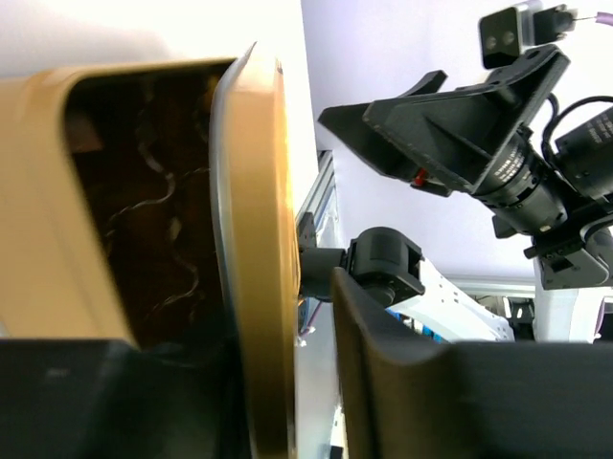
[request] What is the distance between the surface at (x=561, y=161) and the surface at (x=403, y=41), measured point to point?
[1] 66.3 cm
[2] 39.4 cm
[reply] [2]
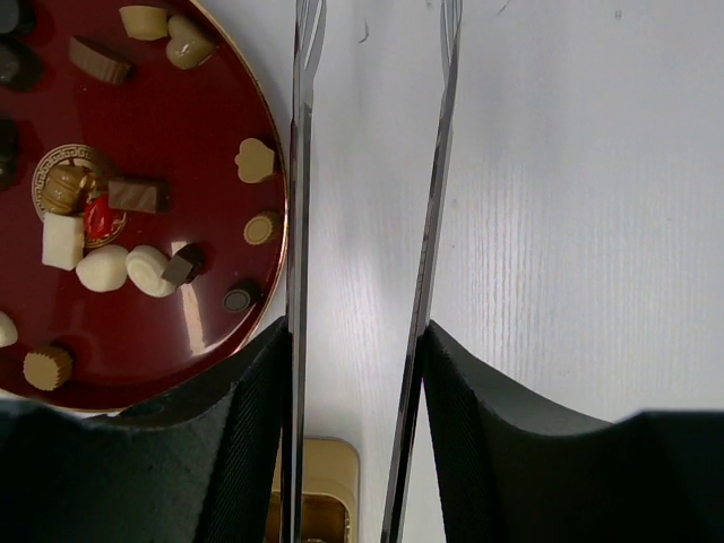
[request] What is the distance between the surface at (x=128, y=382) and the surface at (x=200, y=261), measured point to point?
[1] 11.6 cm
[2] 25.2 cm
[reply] [1]
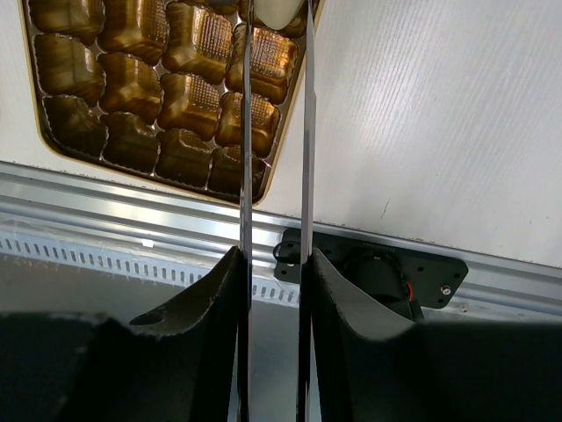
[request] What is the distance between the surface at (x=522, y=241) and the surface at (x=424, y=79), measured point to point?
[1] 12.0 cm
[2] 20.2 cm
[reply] [2]
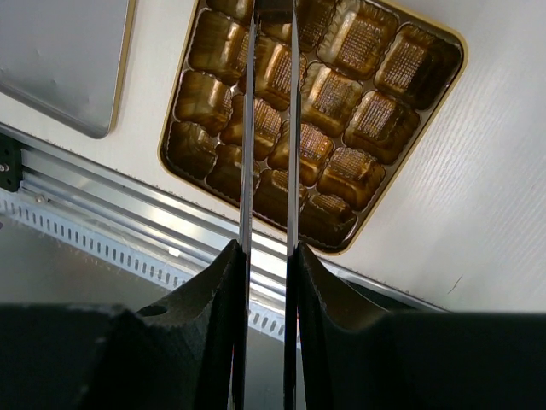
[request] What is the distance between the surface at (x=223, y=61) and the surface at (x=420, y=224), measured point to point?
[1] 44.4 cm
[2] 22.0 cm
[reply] [2]
